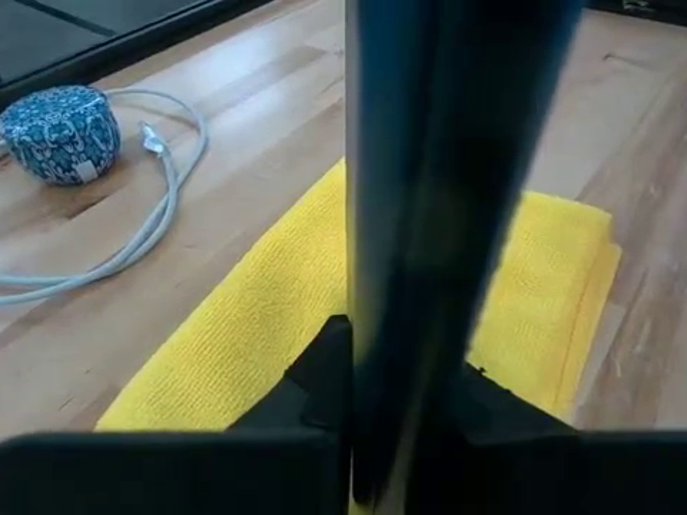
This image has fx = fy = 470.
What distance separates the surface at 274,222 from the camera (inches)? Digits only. 10.4
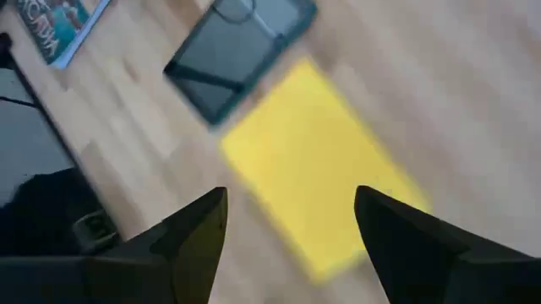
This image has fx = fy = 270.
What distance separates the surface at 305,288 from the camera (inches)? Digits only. 12.9
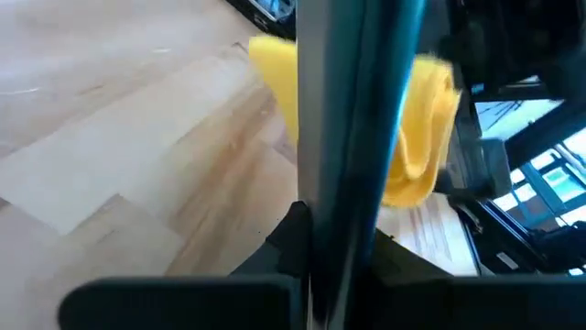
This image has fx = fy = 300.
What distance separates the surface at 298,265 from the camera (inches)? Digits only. 2.5
